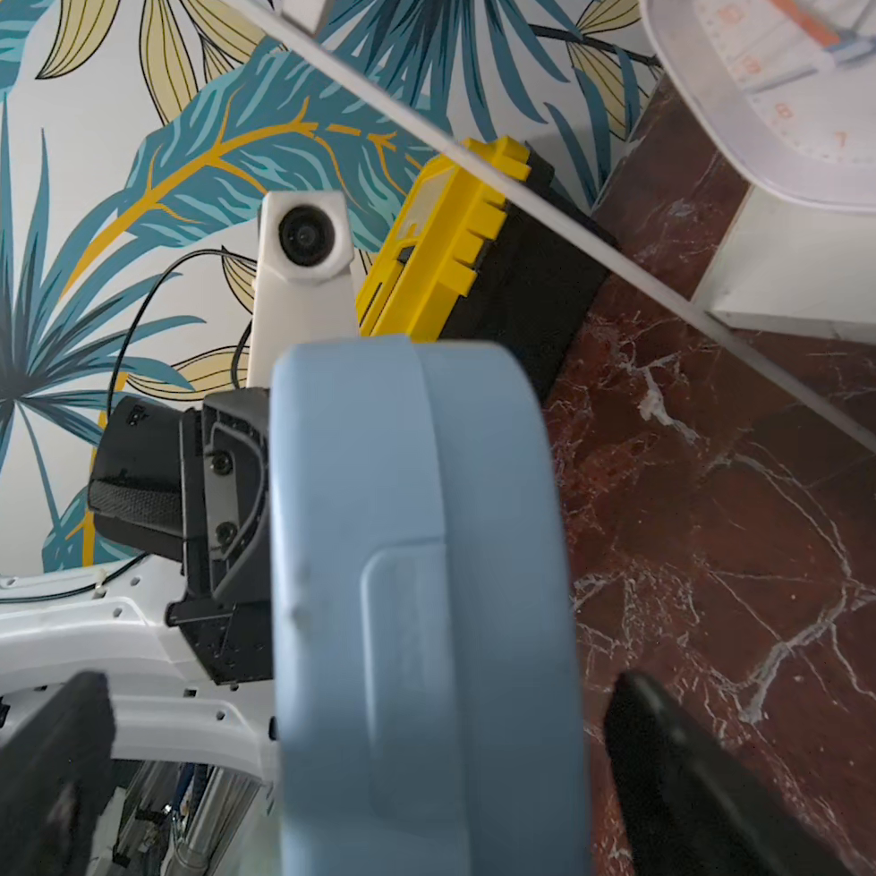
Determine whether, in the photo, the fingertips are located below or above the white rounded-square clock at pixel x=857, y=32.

below

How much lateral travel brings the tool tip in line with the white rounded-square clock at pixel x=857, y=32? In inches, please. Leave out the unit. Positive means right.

+4.6

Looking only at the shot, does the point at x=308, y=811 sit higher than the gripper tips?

no

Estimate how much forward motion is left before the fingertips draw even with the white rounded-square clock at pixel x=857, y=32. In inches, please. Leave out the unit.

3.8

